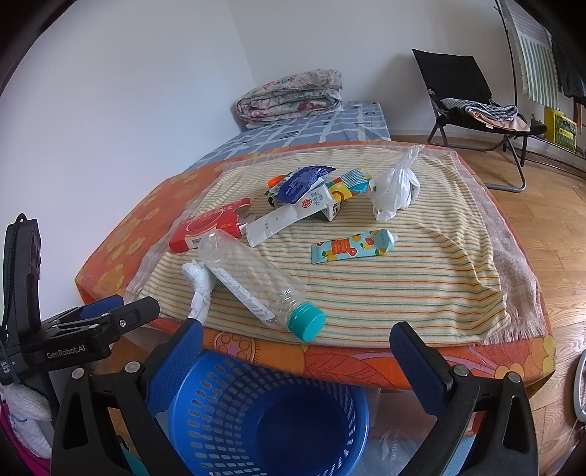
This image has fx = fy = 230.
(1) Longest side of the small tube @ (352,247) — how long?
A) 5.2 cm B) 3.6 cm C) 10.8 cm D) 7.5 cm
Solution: C)
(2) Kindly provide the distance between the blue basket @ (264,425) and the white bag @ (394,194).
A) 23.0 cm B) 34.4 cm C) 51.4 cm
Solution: C)
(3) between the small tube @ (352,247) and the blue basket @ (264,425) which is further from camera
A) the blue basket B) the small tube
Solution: A)
